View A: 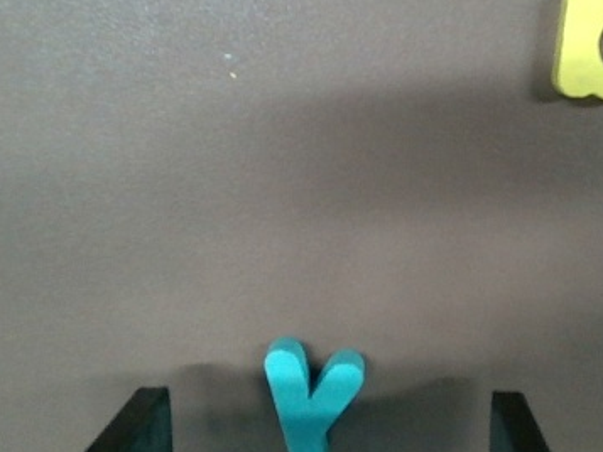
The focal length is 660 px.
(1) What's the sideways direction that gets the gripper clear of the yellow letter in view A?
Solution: left
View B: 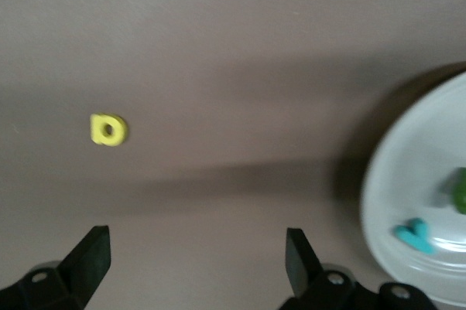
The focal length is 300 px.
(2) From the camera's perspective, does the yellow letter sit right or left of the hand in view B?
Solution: left
